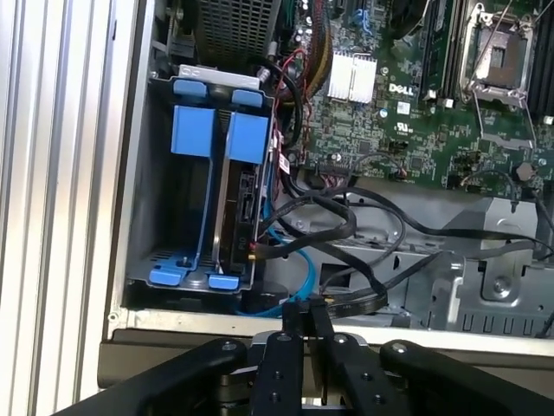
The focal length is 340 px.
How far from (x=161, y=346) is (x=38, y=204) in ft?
0.750

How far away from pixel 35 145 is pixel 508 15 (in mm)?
487

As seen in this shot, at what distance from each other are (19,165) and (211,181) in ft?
0.714

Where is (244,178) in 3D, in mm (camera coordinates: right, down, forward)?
(-18, -19, 198)

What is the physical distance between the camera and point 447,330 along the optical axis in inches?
8.26

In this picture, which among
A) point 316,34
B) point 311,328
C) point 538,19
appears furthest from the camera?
point 538,19

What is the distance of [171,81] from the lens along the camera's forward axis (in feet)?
0.605

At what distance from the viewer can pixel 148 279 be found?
19.0 cm

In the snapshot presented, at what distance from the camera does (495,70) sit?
355 millimetres

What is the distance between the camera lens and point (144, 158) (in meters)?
0.188

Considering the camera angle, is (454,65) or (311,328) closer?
(311,328)

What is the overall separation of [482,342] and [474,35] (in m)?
0.309

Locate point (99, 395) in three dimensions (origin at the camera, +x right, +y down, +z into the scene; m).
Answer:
(-0.041, 0.043, 0.079)

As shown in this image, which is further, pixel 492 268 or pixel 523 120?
pixel 523 120

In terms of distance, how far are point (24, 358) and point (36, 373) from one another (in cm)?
1.9

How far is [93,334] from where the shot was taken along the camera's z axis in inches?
12.99

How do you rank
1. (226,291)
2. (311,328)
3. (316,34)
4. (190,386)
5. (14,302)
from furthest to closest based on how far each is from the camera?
(14,302) → (316,34) → (226,291) → (311,328) → (190,386)

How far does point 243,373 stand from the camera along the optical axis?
0.098 metres

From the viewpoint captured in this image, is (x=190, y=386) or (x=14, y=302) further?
(x=14, y=302)

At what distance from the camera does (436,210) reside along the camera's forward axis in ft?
1.221

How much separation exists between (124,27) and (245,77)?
21.2 centimetres

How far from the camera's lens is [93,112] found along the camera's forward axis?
32.2 cm

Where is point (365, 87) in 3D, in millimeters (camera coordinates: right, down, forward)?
(87, -122, 331)
